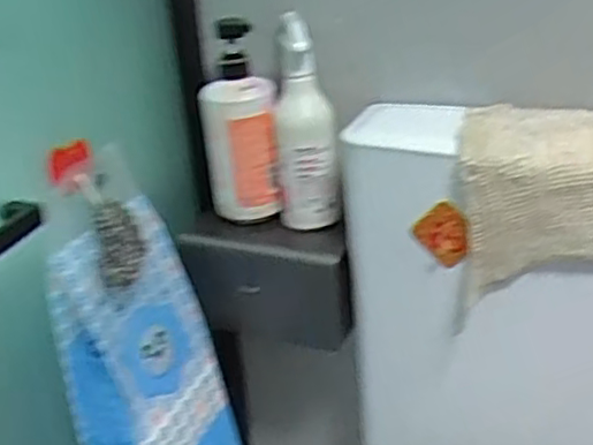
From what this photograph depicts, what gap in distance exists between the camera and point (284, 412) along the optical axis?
3.711ft

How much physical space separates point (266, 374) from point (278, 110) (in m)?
0.402

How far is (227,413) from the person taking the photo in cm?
94.0

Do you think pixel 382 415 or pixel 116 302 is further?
pixel 382 415

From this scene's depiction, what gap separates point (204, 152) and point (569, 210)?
424 mm

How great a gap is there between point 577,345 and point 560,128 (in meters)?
0.217

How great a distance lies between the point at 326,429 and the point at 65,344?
0.521 metres

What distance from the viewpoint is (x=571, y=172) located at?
679 millimetres

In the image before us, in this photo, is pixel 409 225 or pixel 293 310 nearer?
pixel 409 225

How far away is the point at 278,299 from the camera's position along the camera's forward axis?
90.9 centimetres

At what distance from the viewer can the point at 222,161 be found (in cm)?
89.3

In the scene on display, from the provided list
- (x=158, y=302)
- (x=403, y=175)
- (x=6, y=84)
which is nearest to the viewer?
(x=6, y=84)

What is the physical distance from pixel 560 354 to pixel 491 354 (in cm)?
6.8

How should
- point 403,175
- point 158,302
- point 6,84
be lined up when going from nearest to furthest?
point 6,84, point 403,175, point 158,302

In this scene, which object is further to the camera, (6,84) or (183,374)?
(183,374)

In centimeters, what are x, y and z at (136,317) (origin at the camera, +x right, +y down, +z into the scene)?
(-17.3, 10.3, 81.8)

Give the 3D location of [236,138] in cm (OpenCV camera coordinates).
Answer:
(-6.8, -9.5, 86.1)

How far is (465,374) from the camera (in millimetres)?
826

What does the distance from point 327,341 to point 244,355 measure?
15.9cm

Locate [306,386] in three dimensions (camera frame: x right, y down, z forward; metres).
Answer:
(0.015, 0.237, 1.096)

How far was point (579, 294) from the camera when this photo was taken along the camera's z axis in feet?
2.398

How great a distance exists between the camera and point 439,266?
0.783 meters

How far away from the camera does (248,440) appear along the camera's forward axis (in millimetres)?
1170
